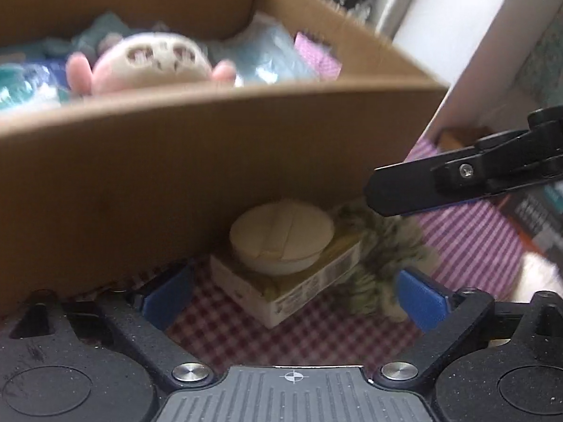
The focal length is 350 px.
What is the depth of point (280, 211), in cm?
16.6
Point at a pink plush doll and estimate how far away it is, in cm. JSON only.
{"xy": [153, 64], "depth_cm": 18.9}
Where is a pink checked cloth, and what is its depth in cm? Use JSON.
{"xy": [294, 333], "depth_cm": 18.2}
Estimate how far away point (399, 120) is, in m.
0.21
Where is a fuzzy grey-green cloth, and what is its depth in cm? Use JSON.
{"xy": [383, 248], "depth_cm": 21.5}
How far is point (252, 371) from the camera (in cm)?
6.1
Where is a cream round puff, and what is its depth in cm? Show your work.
Location: (282, 230)
Edge pixels: (232, 250), (334, 225)
Apparent size = sqrt((334 - 232)**2 + (250 - 225)**2) = 105 px
Physical size ~ 4.6 cm
Depth = focal length * physical size / apparent size = 350 * 4.6 / 105 = 15.3 cm
